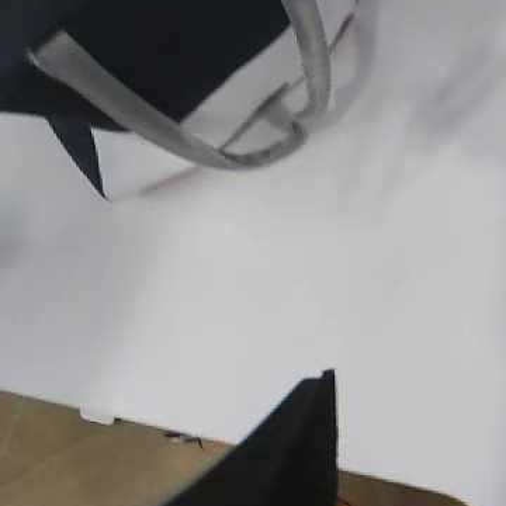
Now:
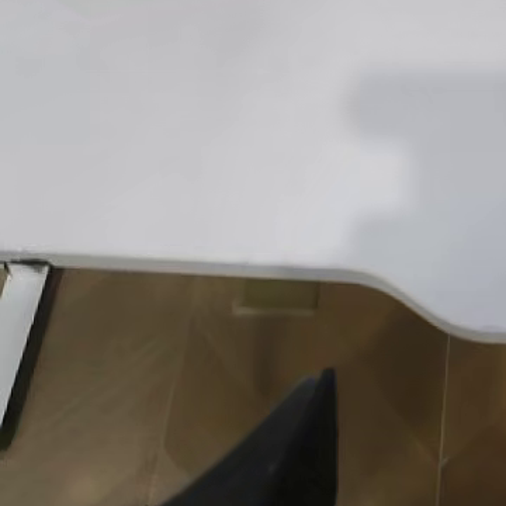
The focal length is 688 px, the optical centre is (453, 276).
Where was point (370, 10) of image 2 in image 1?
[492, 289]
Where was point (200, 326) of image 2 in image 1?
hidden
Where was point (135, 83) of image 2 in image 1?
[311, 329]
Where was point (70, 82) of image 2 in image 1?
[265, 321]
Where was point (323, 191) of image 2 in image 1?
[440, 445]
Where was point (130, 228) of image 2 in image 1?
hidden
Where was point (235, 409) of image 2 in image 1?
hidden
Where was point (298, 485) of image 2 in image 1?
on the gripper
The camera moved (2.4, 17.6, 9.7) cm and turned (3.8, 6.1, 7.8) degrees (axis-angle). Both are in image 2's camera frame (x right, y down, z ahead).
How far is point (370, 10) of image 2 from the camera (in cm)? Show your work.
In image 1: (492, 289)
Lens distortion: small
With the camera's turn undone = (492, 289) rotated by (-3.8, -6.1, -7.8) degrees = (423, 334)
Parallax in y = 334 − 10 = 324 px
Pixels from centre = 334 − 276 = 58 px
Depth = (focal length × move down − pixels from centre × move ahead) / parallax = (688 × 17.6 − 58 × 9.7) / 324 = (12108.8 − 562.6) / 324 = 11546.2 / 324 = 35.6 cm
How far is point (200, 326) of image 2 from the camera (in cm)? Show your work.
In image 1: hidden, so can't triangulate
Estimated depth ≈ 110.2 cm
